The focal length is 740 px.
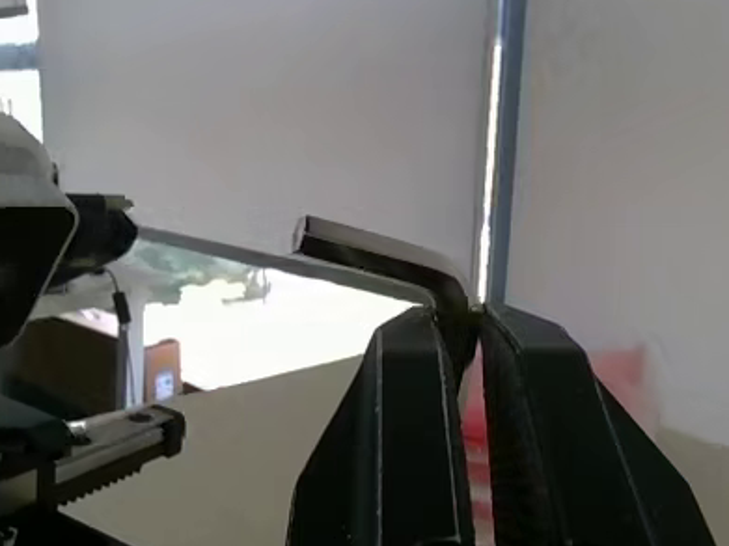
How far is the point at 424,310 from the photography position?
95mm

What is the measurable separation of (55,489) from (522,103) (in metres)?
0.908

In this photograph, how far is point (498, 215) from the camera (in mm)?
1017

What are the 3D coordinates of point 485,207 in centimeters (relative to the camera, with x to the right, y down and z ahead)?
(16.7, -8.9, 102.1)

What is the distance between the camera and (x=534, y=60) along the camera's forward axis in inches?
37.36

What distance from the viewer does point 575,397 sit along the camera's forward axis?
7.2cm

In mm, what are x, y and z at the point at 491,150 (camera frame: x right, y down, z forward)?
(170, -165, 997)

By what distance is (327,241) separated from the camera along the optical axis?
0.098 metres

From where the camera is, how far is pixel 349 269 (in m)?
0.104

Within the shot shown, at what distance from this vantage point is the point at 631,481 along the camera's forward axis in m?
0.065

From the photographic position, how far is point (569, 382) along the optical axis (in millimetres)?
74

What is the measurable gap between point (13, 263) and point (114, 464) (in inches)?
2.05

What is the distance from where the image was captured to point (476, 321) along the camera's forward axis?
95mm

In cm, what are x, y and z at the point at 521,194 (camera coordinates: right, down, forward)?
(21.0, -10.5, 99.5)
